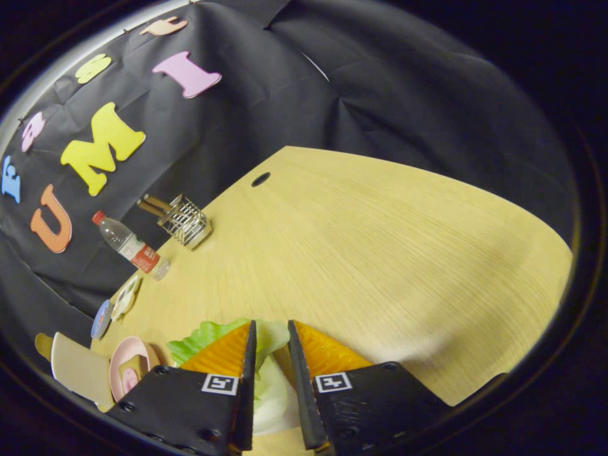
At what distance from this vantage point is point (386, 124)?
0.641 metres

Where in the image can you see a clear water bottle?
[128, 244]

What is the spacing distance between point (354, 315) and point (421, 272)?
6.1 centimetres

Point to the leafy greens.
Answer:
[266,373]

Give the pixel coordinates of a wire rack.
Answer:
[185, 220]

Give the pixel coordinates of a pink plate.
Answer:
[122,356]

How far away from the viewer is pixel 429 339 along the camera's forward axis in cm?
8.9

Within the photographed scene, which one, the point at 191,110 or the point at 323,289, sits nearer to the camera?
the point at 323,289

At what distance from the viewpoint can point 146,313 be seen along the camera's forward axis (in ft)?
0.959

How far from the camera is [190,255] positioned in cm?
37.4

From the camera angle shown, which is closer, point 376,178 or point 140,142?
point 376,178

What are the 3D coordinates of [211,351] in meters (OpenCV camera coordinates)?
(-0.050, 0.082, 0.087)

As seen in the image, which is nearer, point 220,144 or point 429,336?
point 429,336

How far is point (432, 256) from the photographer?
134mm

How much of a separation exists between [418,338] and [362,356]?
1.55 inches

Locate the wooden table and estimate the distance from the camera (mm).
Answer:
(372,253), 168 mm

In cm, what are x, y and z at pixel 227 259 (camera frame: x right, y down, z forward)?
(-11.4, 5.4, 28.6)

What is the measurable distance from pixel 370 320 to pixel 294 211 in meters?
0.201

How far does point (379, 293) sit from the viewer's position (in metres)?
0.136

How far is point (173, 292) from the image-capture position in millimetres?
299

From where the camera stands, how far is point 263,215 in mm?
331

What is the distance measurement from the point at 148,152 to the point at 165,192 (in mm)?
199
